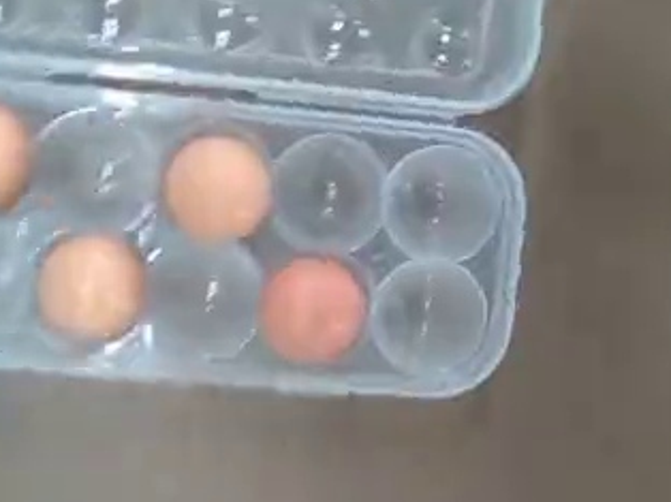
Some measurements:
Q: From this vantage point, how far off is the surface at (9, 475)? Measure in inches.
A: approx. 14.3 in
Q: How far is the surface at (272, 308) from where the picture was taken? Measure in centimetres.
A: approx. 32.7 cm
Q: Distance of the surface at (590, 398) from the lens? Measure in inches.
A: approx. 15.2 in
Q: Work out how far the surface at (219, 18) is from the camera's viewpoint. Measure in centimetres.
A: approx. 34.0 cm
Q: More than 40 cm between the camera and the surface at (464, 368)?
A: no
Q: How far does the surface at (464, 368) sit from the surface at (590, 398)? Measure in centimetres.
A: approx. 8.1 cm
